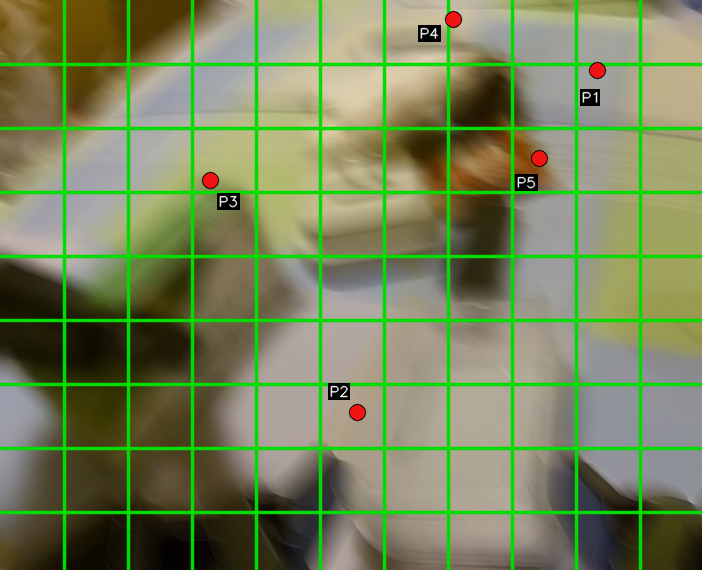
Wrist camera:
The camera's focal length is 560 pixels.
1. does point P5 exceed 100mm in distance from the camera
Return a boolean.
true
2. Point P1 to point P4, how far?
Looks like 168mm.
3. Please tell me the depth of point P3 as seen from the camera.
The depth is 367mm.
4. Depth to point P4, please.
About 485mm from the camera.
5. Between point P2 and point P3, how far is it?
Somewhere around 217mm.
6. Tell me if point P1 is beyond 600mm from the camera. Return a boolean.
false
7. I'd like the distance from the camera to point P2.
Roughly 211mm from the viewpoint.
